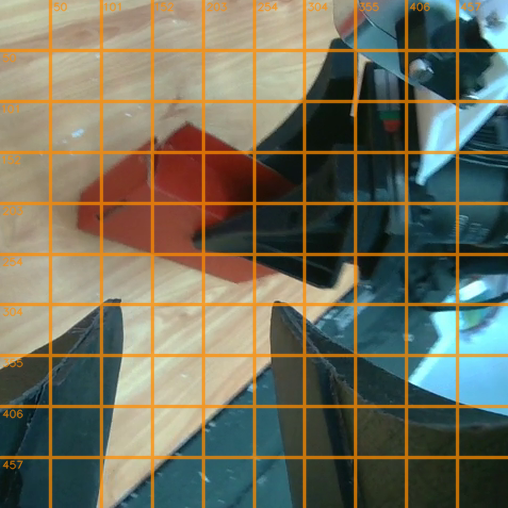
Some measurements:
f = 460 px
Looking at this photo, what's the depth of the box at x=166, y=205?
23 centimetres
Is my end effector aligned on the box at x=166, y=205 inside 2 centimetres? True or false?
False
